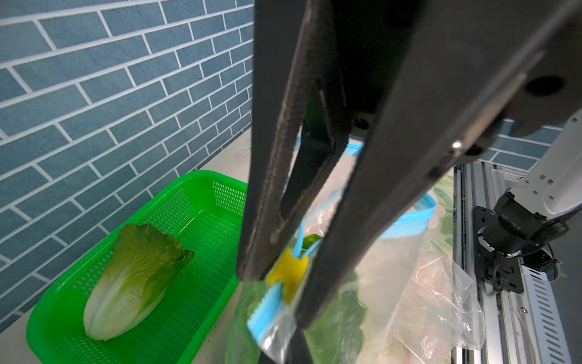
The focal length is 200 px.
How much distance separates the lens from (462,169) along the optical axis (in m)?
0.613

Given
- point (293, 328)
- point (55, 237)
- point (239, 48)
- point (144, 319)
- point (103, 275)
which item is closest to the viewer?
point (293, 328)

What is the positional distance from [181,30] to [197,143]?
10.24 inches

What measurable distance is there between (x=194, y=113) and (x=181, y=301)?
45.2 cm

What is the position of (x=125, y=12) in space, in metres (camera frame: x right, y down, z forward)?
(-0.294, -0.318, 0.380)

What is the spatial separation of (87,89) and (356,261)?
52.7cm

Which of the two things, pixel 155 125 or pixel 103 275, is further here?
pixel 155 125

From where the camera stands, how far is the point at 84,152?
15.63 inches

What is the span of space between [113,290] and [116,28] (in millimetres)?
433

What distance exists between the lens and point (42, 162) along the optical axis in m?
0.352

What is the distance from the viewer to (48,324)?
0.293m

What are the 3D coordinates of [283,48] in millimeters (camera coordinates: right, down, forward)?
(0, -35, 52)

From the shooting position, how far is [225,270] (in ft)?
1.408

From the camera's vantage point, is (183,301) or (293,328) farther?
(183,301)

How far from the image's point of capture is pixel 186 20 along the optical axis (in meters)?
0.476

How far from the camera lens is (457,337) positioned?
1.115 feet

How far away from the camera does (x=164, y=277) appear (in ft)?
1.165
